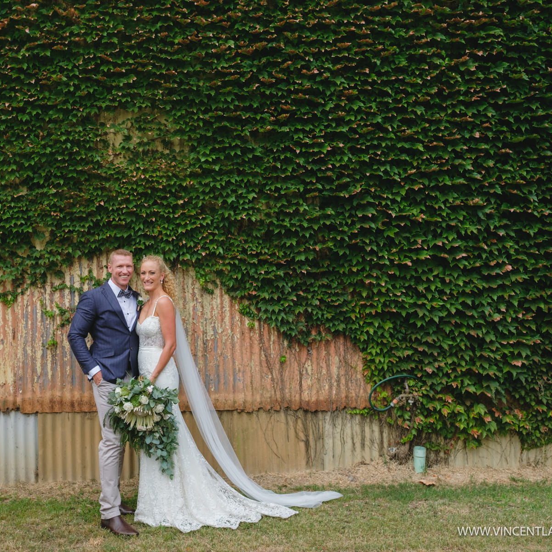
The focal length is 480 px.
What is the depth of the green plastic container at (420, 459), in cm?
532.8
